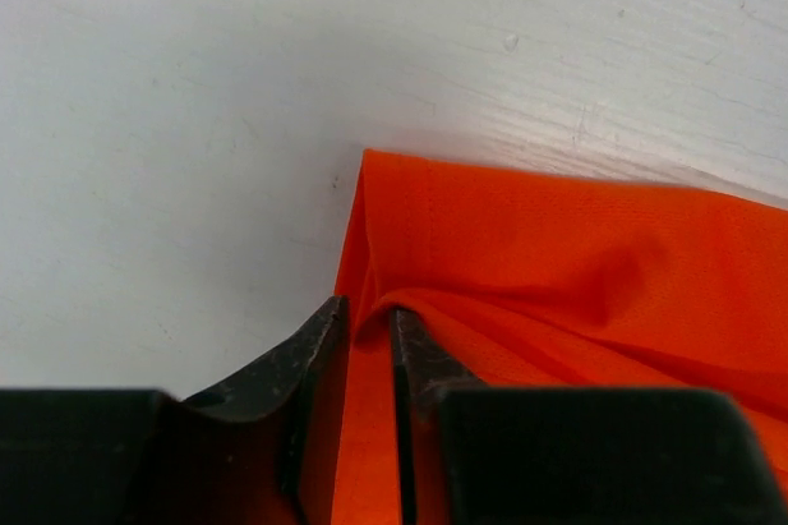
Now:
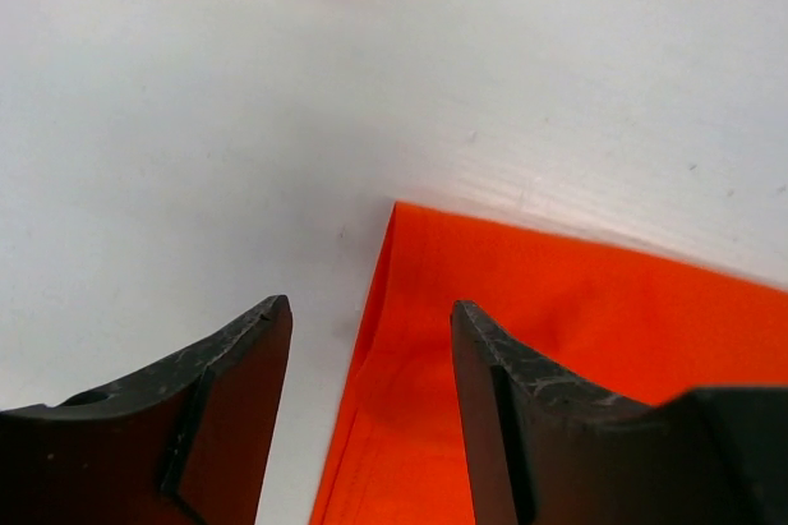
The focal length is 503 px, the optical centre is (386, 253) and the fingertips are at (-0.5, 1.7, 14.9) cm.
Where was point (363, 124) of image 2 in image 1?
[358, 31]
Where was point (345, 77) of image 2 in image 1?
out of view
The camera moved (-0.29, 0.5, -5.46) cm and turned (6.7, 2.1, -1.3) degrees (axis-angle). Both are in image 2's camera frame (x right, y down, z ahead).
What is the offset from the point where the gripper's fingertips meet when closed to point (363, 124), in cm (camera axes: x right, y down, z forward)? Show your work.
Same point in image 1: (358, 31)
Lens distortion: small
With the camera's turn undone = (358, 31) rotated by (-6.7, -2.1, 1.3) degrees = (345, 97)
Shift in y = 97 - 124 = -27 px
Pixels from centre = 97 - 253 = -156 px
Depth = (focal length × move down - pixels from centre × move ahead) / shift = (503 × 0.5 - (-156) × (-5.46)) / (-27) = (251.5 - 851.76) / (-27) = -600.26 / (-27) = 22.2 cm
Right of the camera = (x - centre x) × depth / focal length = (363 - 386) × 22.2 / 503 = -1.0 cm
Down from the camera = (y - centre y) × depth / focal length = (124 - 253) × 22.2 / 503 = -5.7 cm
Offset = (right, down, depth) - fingertips = (-1.0, -5.7, 22.2) - (-0.5, 1.7, 14.9) = (-0.5, -7.4, 7.3) cm
Would closing now pinch that exact spot? no
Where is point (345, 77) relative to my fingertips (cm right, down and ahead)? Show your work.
Same point in image 1: out of view, so can't triangulate
Estimated depth ≈ 21.3 cm
Right of the camera = (x - centre x) × depth / focal length = (345 - 386) × 21.3 / 503 = -1.7 cm
Down from the camera = (y - centre y) × depth / focal length = (77 - 253) × 21.3 / 503 = -7.5 cm
Offset = (right, down, depth) - fingertips = (-1.7, -7.5, 21.3) - (-0.5, 1.7, 14.9) = (-1.2, -9.2, 6.4) cm
Would closing now pinch that exact spot? no
